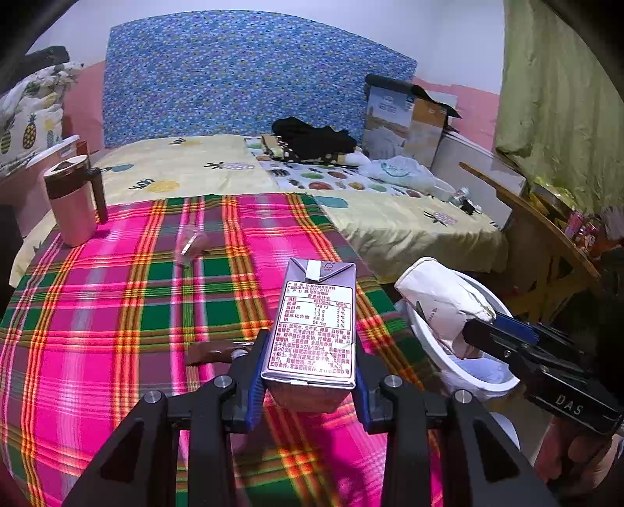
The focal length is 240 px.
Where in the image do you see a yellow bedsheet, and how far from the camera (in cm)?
[390,222], 68.7 cm

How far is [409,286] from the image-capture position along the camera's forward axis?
0.596 ft

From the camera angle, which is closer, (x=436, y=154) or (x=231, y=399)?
(x=231, y=399)

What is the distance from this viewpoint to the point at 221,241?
329 millimetres

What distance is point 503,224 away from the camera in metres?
0.913

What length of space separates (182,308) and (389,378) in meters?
0.227

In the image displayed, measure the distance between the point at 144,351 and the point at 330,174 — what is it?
924 mm

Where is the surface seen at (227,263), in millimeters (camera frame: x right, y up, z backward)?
(-106, 13, -298)

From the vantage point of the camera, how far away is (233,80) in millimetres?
930

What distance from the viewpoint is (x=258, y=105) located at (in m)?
1.082

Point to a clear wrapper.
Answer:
[190,241]

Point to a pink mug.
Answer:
(72, 203)

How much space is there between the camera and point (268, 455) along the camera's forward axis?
0.144m

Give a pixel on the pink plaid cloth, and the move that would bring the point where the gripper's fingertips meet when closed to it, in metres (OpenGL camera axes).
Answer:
(117, 312), offset (-0.214, -0.008, -0.072)

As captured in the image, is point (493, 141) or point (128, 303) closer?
point (128, 303)

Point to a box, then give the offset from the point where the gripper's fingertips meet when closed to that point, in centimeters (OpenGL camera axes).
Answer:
[405, 121], offset (49.9, 82.7, -86.3)

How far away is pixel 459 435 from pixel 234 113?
1.459 metres

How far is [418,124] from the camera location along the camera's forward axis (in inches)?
39.06

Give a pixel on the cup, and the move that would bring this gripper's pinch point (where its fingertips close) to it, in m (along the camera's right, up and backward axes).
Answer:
(441, 299), offset (0.097, 0.016, -0.026)

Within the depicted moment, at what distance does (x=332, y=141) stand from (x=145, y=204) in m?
0.925

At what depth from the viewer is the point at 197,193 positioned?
601 millimetres

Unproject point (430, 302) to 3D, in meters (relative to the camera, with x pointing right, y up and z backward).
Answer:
(0.090, -0.021, -0.163)

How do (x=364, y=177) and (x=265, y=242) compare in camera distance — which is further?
(x=364, y=177)
